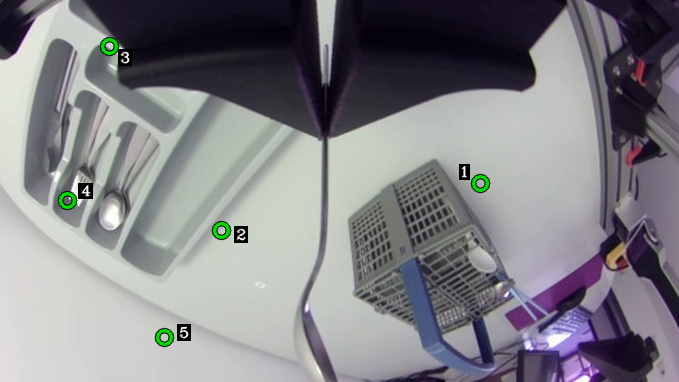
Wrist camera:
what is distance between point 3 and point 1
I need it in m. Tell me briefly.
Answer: Just about 0.461 m.
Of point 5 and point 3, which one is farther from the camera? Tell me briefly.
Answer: It would be point 5.
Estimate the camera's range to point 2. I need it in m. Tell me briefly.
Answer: 0.396 m.
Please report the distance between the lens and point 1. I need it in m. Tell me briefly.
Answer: Its depth is about 0.377 m.
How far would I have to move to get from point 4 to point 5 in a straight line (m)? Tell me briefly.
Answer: Close to 0.386 m.
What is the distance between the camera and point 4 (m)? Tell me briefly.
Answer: I'd say 0.295 m.
